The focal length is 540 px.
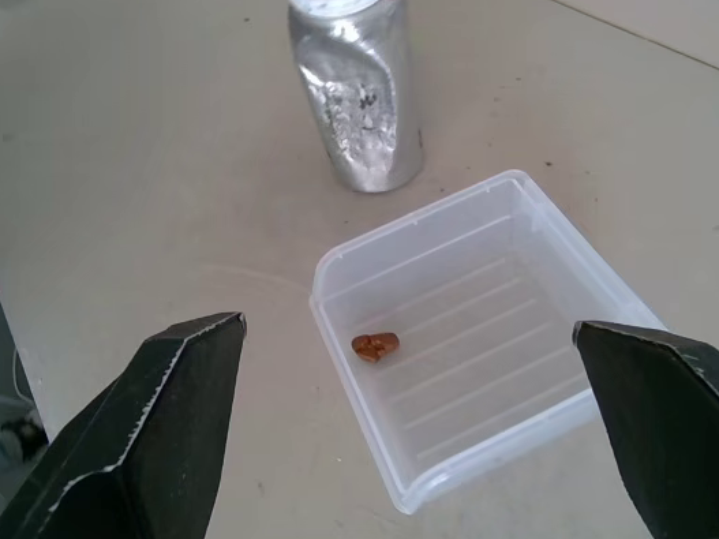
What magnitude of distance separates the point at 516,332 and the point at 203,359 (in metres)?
0.184

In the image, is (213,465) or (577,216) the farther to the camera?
(577,216)

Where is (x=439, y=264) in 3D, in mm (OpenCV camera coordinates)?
(40, -3, 267)

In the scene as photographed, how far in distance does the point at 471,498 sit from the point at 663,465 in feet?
0.445

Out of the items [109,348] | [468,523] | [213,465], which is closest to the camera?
[213,465]

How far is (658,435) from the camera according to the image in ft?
0.253

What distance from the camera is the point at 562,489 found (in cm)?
19.3

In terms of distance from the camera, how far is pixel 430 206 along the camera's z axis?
0.252m

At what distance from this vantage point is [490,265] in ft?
0.857

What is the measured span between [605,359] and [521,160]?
0.721 feet

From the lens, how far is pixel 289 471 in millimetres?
222

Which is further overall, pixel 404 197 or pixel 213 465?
pixel 404 197

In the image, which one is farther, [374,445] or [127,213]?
[127,213]

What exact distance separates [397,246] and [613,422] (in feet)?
0.574

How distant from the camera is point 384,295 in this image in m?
0.264

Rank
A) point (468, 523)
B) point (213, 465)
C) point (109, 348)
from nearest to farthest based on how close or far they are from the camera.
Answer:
point (213, 465) → point (468, 523) → point (109, 348)

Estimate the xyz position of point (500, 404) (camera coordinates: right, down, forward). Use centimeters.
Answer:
(5.8, 5.6, 22.1)

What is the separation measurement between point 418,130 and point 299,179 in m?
0.076

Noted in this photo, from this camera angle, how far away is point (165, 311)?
284 millimetres

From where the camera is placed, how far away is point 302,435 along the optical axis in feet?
0.754

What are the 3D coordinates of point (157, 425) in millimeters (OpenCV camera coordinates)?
(-24, 19, 65)

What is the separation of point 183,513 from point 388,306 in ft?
0.633

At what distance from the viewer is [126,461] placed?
5.8 cm
